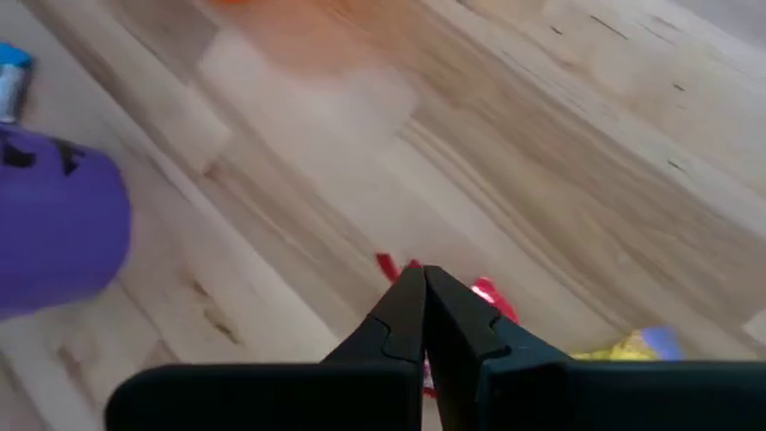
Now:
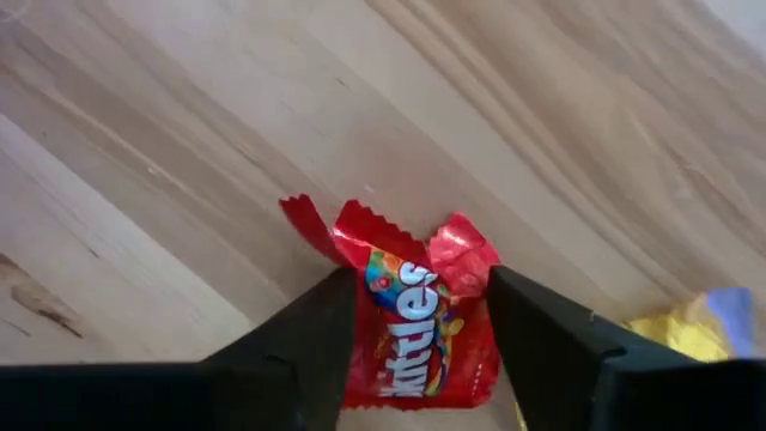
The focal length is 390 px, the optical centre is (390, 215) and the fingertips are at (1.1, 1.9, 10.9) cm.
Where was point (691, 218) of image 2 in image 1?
[630, 278]
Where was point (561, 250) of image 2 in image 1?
[544, 300]
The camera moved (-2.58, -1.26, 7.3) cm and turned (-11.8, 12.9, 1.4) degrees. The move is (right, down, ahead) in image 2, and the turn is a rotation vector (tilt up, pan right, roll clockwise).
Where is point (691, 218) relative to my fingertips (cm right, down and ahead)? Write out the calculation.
Same point in image 1: (630, 278)
Lens distortion: small
With the camera's turn undone = (630, 278) rotated by (11.8, -12.9, -1.4) degrees = (521, 190)
Parallax in x = 521 - 691 = -170 px
Pixels from centre = 521 - 390 = 131 px
Depth = (focal length * move right - pixels from centre * move ahead) / parallax = (390 * (-2.58) - 131 * 7.3) / (-170) = (-1006.2 - 956.3) / (-170) = -1962.5 / (-170) = 11.5 cm
Right of the camera = (x - centre x) * depth / focal length = (691 - 390) * 11.5 / 390 = 8.9 cm
Down from the camera = (y - centre y) * depth / focal length = (218 - 215) * 11.5 / 390 = 0.1 cm
Offset = (right, down, depth) - fingertips = (8.9, 0.1, 11.5) - (1.1, 1.9, 10.9) = (7.8, -1.8, 0.6) cm
Is that point where the fingertips would close? no
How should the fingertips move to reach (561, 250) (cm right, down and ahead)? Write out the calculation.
Same point in image 1: (544, 300)
Lens distortion: small
With the camera's turn undone = (544, 300) rotated by (11.8, -12.9, -1.4) degrees = (448, 213)
Parallax in x = 448 - 561 = -113 px
Pixels from centre = 448 - 390 = 58 px
Depth = (focal length * move right - pixels from centre * move ahead) / parallax = (390 * (-2.58) - 58 * 7.3) / (-113) = (-1006.2 - 423.4) / (-113) = -1429.6 / (-113) = 12.7 cm
Right of the camera = (x - centre x) * depth / focal length = (561 - 390) * 12.7 / 390 = 5.6 cm
Down from the camera = (y - centre y) * depth / focal length = (250 - 215) * 12.7 / 390 = 1.1 cm
Offset = (right, down, depth) - fingertips = (5.6, 1.1, 12.7) - (1.1, 1.9, 10.9) = (4.5, -0.8, 1.8) cm
Is that point where the fingertips would close? no
